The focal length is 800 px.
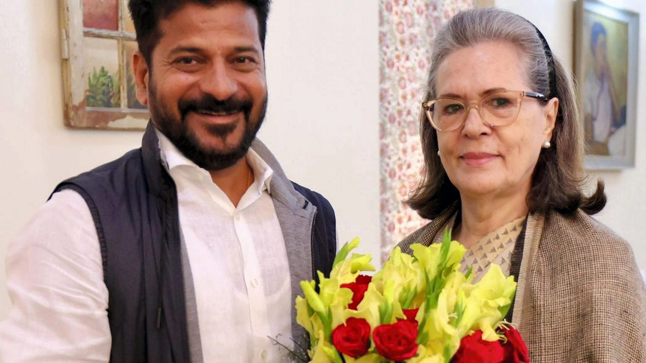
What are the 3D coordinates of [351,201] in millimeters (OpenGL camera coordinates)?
(134, -91, -3689)

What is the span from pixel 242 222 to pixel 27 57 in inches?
48.9

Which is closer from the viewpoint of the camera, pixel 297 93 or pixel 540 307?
pixel 540 307

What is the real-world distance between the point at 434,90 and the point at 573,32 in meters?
3.73

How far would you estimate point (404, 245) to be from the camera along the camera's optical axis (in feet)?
6.56

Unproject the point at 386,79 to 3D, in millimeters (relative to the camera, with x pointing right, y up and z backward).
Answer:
(320, 516, -4048)

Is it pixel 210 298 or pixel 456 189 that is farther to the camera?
pixel 456 189

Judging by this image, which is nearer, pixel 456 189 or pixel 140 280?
pixel 140 280

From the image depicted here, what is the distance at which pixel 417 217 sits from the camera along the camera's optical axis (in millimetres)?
4253

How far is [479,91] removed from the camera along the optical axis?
1721 millimetres

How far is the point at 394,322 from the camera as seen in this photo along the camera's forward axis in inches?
47.8

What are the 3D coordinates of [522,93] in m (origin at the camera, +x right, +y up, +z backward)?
(0.43, 0.19, -1.72)

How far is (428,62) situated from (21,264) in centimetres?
311

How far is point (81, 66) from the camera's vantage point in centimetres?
262

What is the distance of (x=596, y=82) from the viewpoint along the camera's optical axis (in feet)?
17.8

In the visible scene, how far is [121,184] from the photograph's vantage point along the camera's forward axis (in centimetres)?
155

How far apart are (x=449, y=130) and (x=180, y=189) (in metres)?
0.60

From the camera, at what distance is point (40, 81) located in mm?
2574

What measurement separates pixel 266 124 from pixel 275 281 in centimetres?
166

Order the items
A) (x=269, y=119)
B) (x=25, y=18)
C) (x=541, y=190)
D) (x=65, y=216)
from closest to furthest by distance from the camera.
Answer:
(x=65, y=216) < (x=541, y=190) < (x=25, y=18) < (x=269, y=119)

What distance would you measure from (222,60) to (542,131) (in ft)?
2.40

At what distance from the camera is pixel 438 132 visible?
5.93 ft

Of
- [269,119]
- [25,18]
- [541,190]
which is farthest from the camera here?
[269,119]
